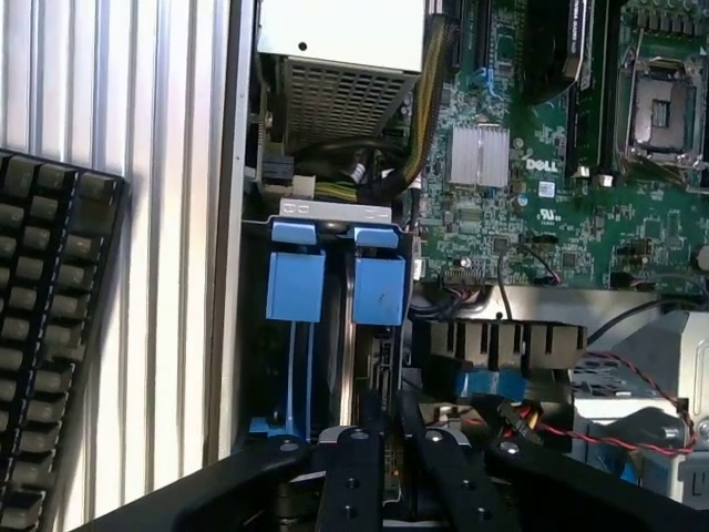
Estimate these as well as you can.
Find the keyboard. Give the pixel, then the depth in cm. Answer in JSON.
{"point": [57, 331], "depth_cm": 27.2}
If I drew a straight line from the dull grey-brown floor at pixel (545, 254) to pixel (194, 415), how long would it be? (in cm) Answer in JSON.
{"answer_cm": null}
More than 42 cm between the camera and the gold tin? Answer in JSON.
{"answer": null}
